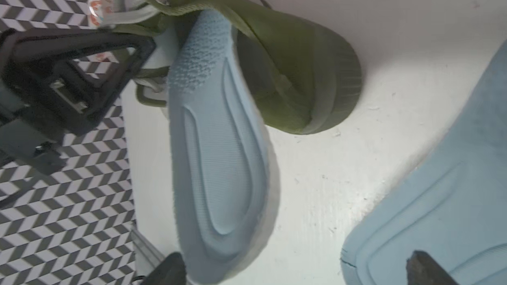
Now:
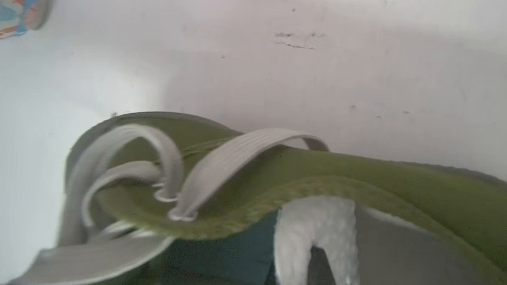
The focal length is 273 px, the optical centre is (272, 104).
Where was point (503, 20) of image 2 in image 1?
out of view
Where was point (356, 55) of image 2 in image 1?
out of view
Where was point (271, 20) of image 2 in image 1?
out of view
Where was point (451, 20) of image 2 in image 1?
out of view
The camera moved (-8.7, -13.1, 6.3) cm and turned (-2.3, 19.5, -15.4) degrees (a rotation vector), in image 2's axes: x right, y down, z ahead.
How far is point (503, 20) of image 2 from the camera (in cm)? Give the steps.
In image 1: out of view, so can't triangulate
Depth ≈ 12.7 cm
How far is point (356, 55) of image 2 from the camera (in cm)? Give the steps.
In image 1: out of view, so can't triangulate
Depth ≈ 15.7 cm
